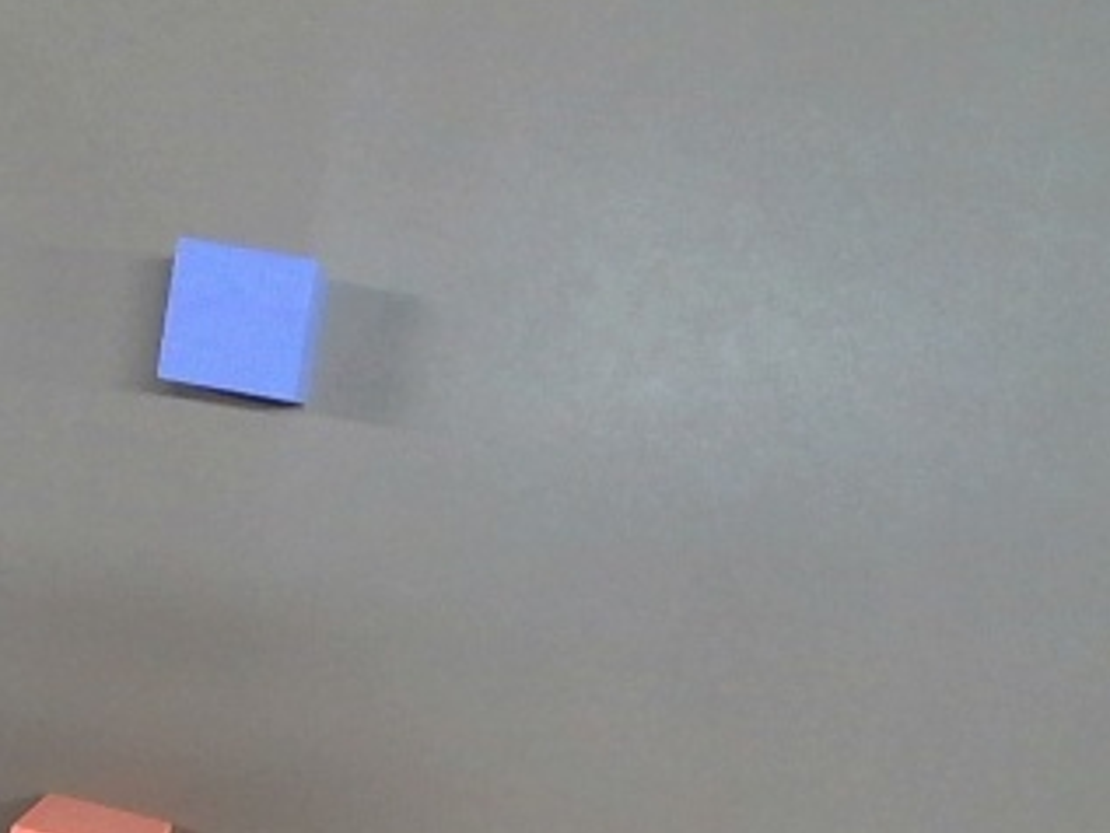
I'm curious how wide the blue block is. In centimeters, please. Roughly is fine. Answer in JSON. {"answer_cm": 6}
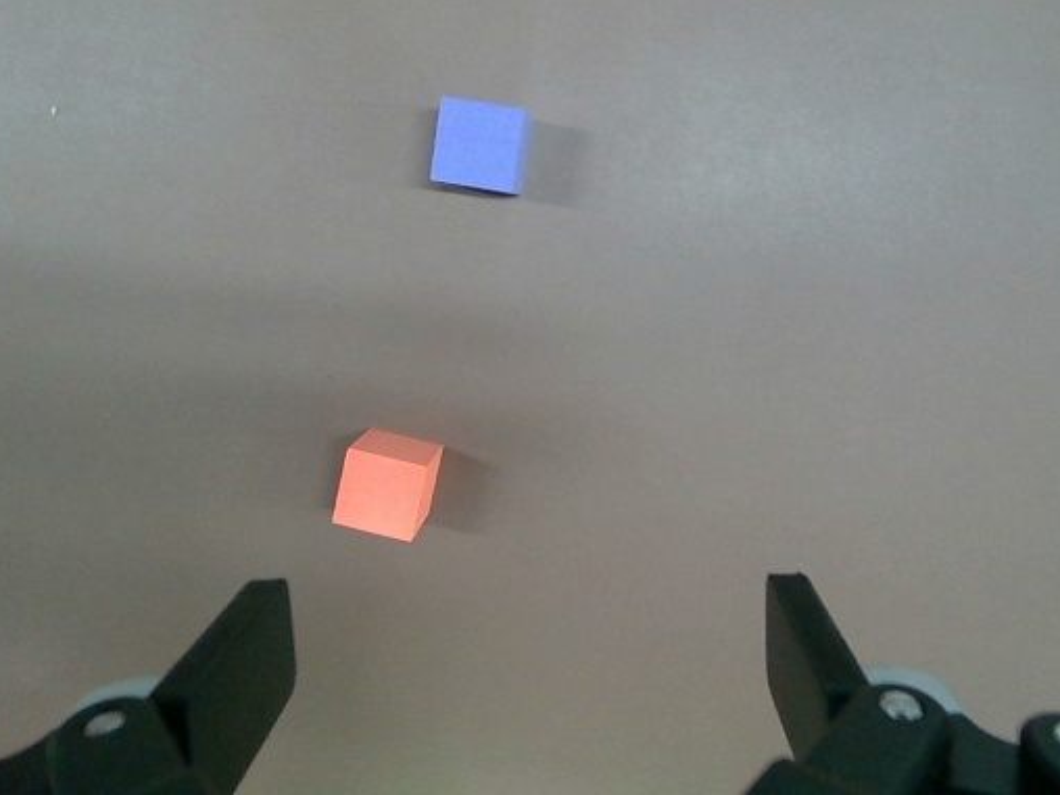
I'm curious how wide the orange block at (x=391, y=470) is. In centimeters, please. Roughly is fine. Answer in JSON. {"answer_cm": 7}
